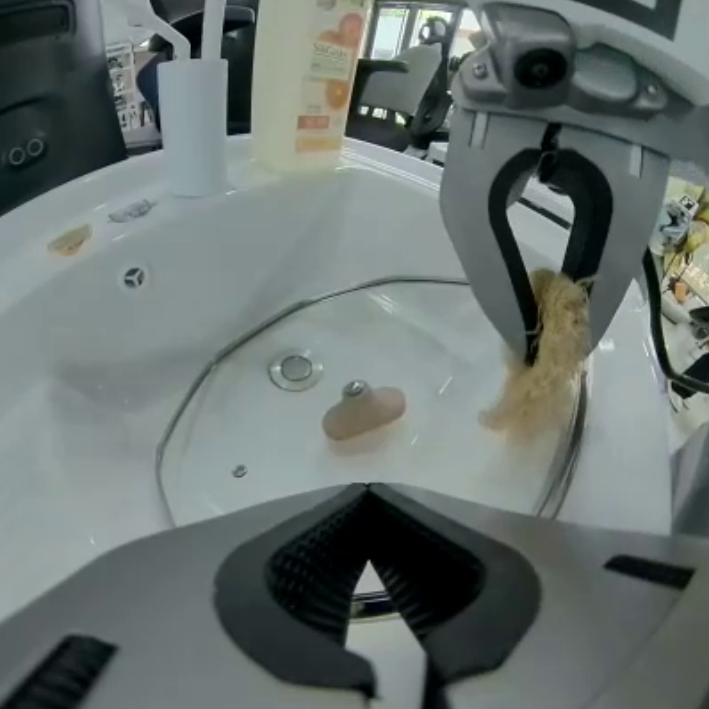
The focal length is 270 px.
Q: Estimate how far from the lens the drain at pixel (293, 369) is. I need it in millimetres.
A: 297
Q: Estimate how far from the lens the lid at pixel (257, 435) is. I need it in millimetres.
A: 240
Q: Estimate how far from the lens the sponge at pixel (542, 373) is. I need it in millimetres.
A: 94
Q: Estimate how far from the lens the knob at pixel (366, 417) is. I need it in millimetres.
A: 231
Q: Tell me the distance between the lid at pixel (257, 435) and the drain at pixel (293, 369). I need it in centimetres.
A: 9
